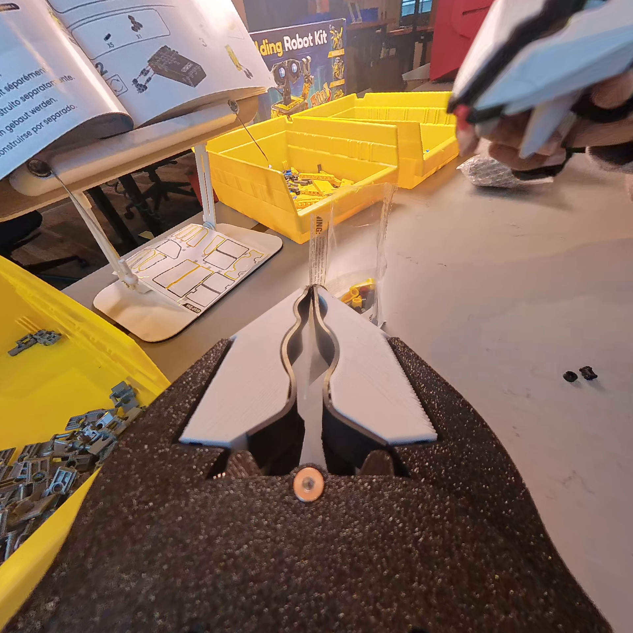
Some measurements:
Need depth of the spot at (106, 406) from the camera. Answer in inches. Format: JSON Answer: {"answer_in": 9.1}
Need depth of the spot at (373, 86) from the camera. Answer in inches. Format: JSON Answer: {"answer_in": 27.2}
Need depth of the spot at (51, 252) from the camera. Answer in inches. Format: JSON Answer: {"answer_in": 79.0}
